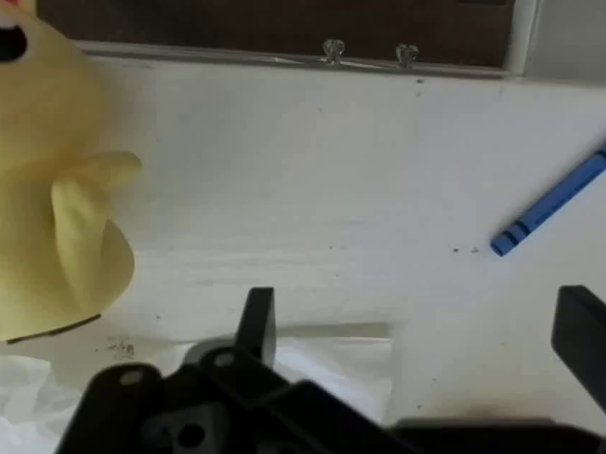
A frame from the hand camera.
If you stretched a string from point (73, 367) straight to point (204, 331), how long would it be in centimeters?
5.3

What is the Euclidean distance between point (327, 349) and point (168, 89) in centimeters?
12.3

Looking at this photo, is point (367, 413) or point (168, 89) farther from where the picture was taken?
point (367, 413)

Camera distance of point (602, 400) in centimeters?
13.1

I'd like the distance from the camera to point (327, 349). Report lengths in centimeters.
22.5

Report the depth value at point (73, 367). Report lengths in centimeters.
21.1

Let me know the depth of point (204, 331). Report lengths in centimeters.
21.7

